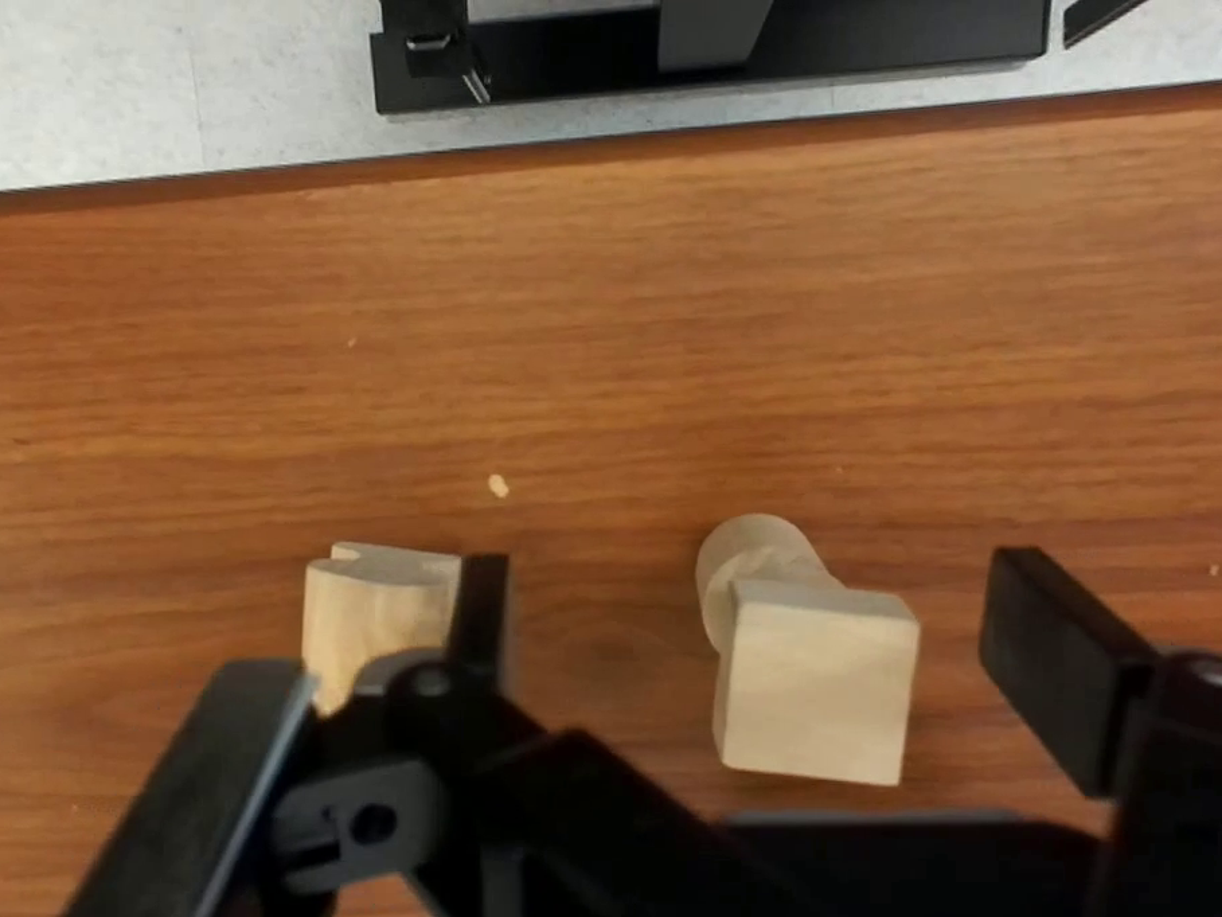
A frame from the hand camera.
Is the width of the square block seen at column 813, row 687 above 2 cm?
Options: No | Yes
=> Yes
